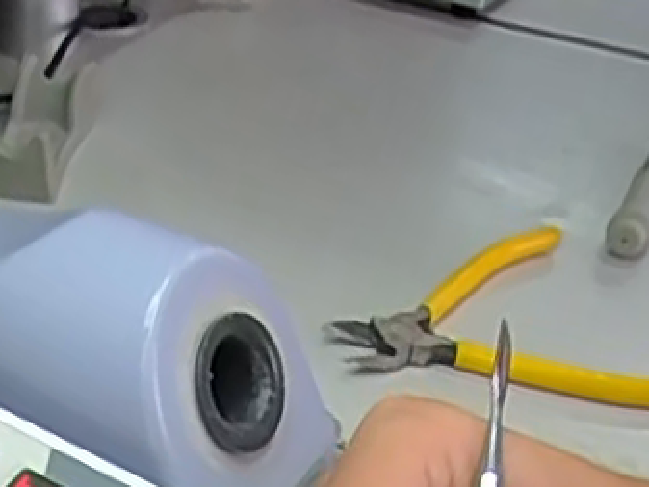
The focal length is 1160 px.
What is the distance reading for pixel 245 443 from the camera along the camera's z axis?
1.059 ft

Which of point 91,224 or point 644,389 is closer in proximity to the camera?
point 91,224

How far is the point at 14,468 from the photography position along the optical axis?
0.919ft

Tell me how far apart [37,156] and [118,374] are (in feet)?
0.818

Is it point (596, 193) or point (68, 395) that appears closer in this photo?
point (68, 395)

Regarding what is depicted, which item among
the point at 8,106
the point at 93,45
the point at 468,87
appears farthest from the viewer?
the point at 468,87

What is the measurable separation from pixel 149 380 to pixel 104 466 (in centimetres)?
2.7

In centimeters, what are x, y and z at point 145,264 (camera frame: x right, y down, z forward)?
(-5.1, 0.6, 32.8)

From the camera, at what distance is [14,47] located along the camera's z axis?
2.350 ft

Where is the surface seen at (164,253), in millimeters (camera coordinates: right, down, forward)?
(-46, 3, 330)

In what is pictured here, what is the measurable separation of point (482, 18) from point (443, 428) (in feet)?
2.347

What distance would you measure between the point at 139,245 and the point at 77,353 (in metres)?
0.038

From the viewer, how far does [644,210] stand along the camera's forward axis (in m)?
0.569

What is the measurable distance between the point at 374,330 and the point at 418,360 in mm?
23

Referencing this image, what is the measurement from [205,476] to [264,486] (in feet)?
0.088

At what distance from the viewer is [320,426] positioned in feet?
1.190

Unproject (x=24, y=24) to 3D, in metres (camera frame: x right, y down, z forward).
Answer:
(-0.183, -0.134, 0.706)

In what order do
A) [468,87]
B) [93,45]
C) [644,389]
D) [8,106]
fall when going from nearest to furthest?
1. [644,389]
2. [8,106]
3. [93,45]
4. [468,87]

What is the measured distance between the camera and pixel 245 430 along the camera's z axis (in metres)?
0.324

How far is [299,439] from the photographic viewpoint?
353 millimetres

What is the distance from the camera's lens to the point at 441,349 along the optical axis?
0.455m

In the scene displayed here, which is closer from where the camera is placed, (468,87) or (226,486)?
(226,486)

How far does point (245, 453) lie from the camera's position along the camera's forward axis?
0.323 m
